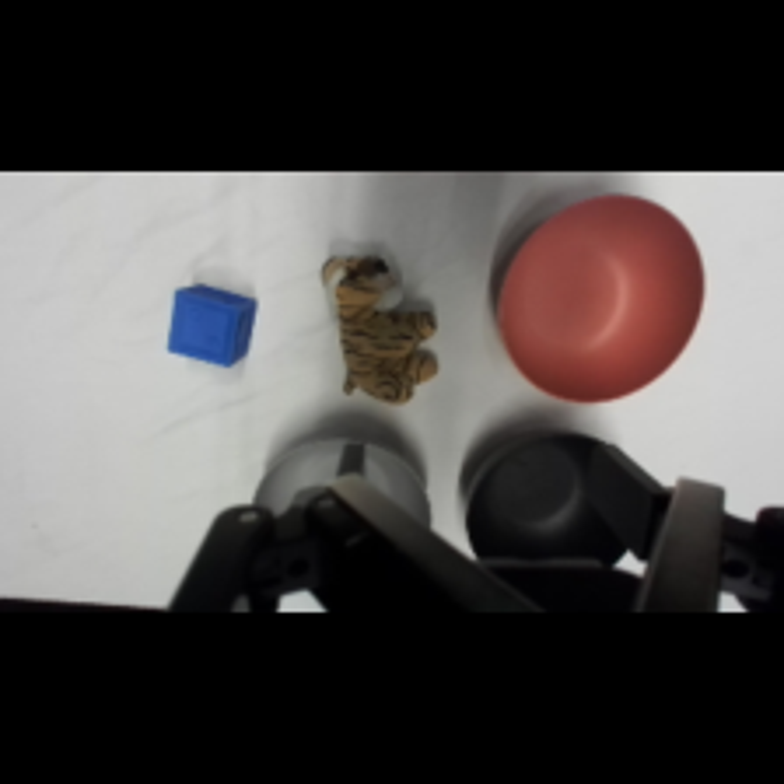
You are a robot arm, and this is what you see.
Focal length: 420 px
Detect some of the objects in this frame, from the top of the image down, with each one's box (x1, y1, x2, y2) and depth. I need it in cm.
- red bowl: [500, 196, 704, 402]; 41.4 cm
- tiger plush toy: [322, 259, 438, 406]; 36.1 cm
- blue cube: [168, 287, 256, 368]; 37.2 cm

